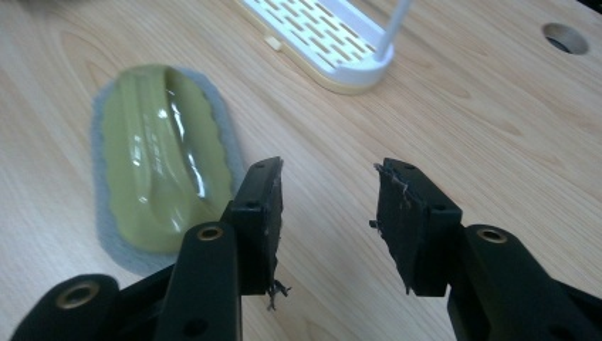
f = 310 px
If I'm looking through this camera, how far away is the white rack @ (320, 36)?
It's 25.2 centimeters away.

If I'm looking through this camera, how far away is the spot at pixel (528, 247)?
It's 20.3 centimeters away.

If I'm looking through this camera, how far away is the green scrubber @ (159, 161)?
It's 15.2 centimeters away.

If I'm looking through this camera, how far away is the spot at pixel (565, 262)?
It's 20.1 centimeters away.

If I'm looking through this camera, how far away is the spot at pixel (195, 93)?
It's 18.6 centimeters away.

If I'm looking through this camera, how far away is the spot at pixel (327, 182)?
It's 20.5 centimeters away.

